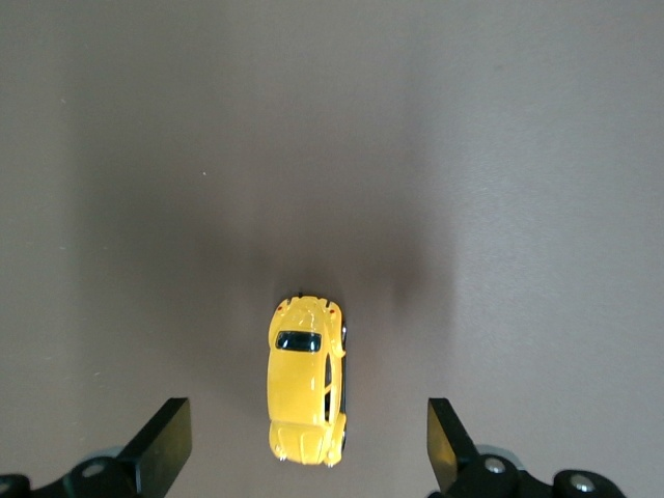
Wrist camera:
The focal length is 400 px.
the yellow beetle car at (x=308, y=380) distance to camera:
20.8 cm
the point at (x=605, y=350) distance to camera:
21.9 cm
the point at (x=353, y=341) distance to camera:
24.7 cm
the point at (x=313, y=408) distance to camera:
20.9 cm
